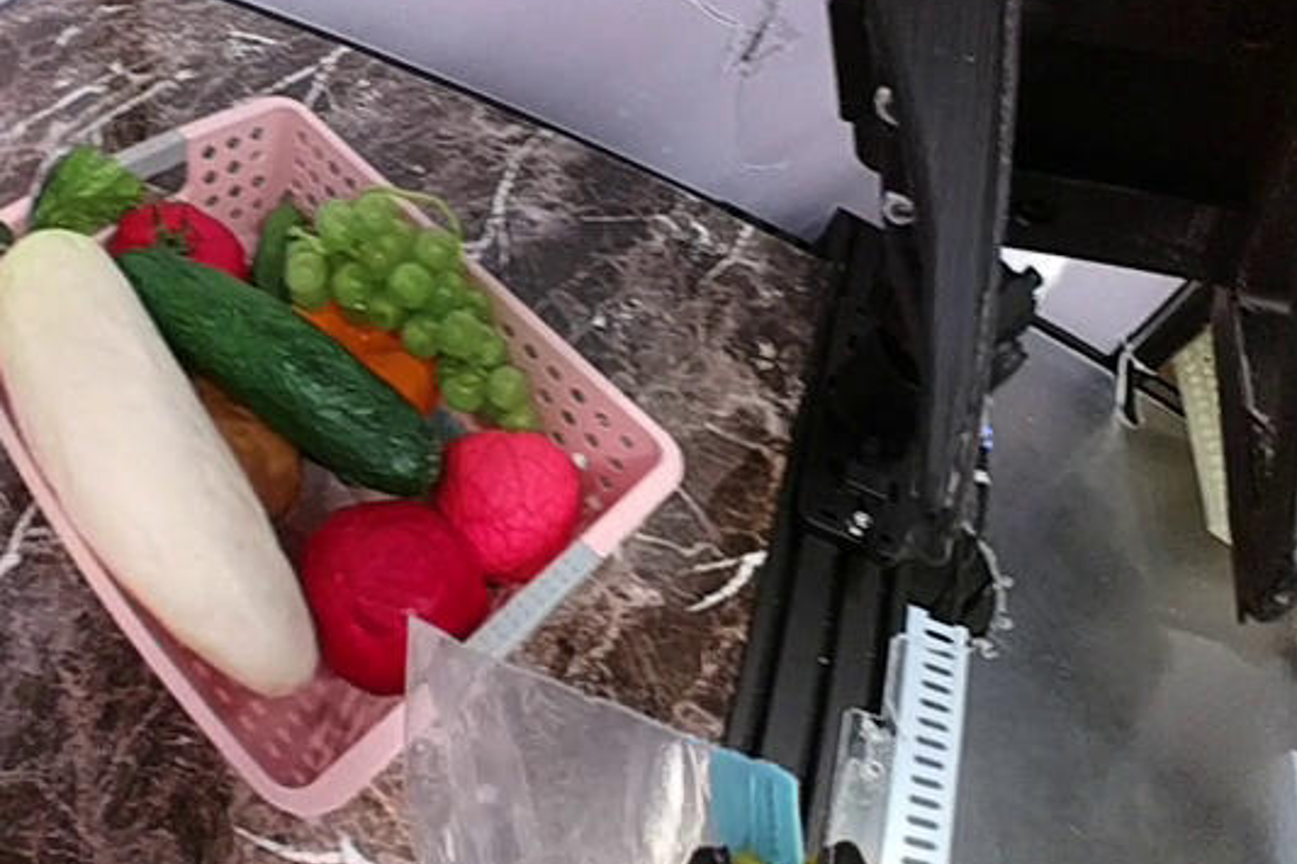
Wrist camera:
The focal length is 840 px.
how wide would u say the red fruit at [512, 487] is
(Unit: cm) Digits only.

5.6

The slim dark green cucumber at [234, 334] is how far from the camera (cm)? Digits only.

27.5

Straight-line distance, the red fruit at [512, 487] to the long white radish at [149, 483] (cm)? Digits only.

14.0

